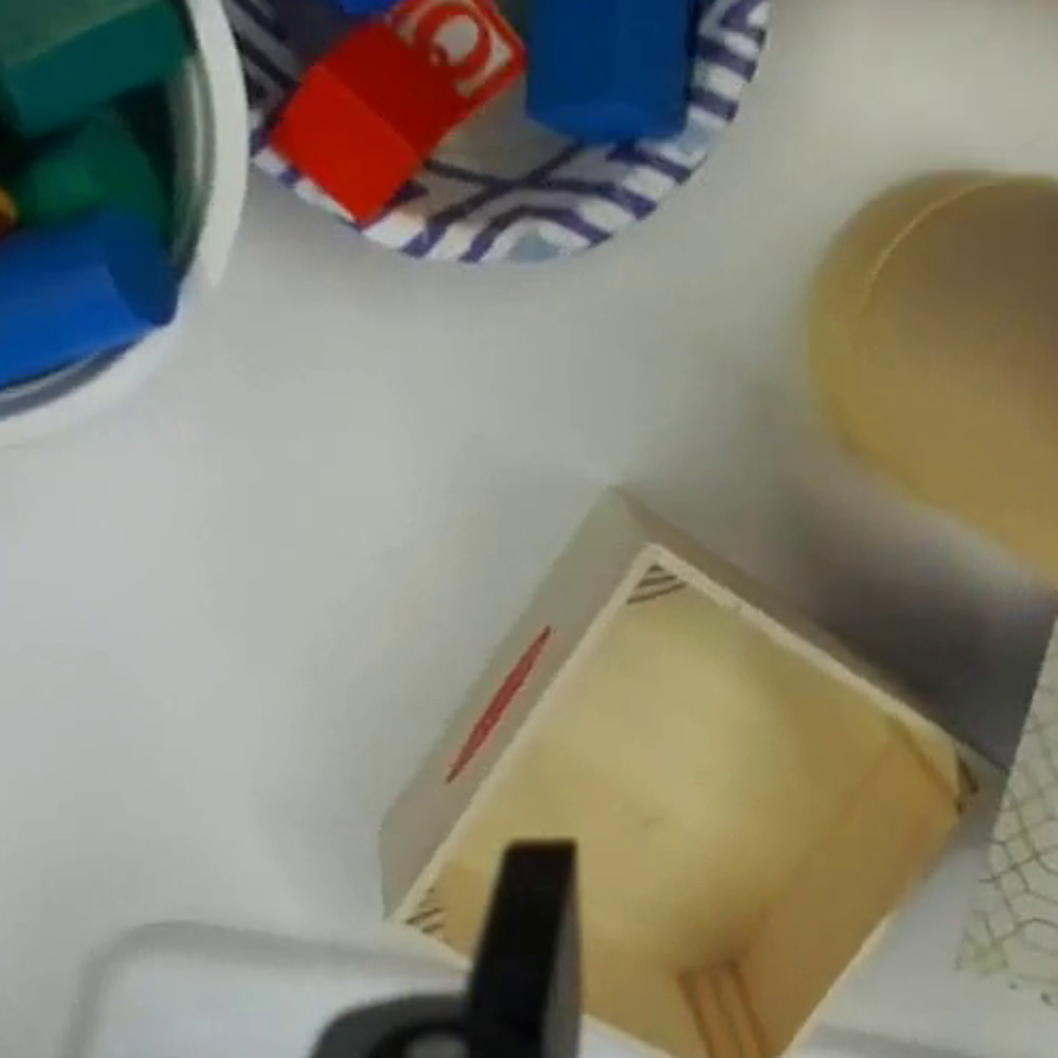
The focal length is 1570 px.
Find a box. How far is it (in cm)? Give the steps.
Position in the image: (676, 734)
Edge pixels: (479, 686), (865, 946)
Apparent size = √((865 − 479)² + (946 − 686)²) = 465 px
True size ≈ 14.4 cm
Depth = focal length × true size ÷ apparent size = 1570 × 14.4 ÷ 465 = 48.6 cm
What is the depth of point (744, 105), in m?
0.431
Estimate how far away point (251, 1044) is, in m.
0.503
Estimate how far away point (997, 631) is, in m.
0.510
